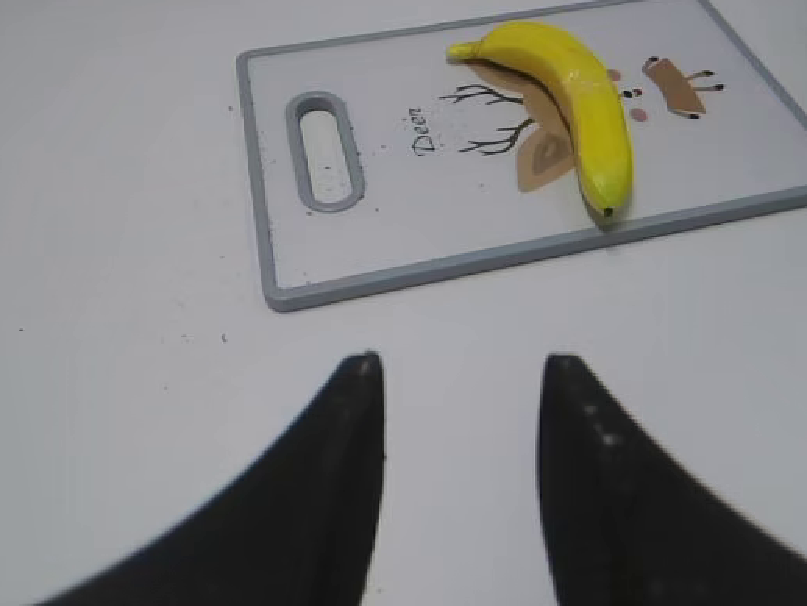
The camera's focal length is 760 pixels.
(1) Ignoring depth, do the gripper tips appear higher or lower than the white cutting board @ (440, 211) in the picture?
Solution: lower
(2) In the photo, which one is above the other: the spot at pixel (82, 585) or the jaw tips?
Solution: the jaw tips
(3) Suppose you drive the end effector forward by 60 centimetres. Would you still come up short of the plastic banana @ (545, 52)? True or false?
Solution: false
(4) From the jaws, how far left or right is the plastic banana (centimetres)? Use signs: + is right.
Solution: +5.8
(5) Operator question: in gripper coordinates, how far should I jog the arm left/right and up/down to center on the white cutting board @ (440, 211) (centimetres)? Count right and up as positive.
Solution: -0.8, -8.4
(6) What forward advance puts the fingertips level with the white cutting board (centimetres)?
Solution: 31.4
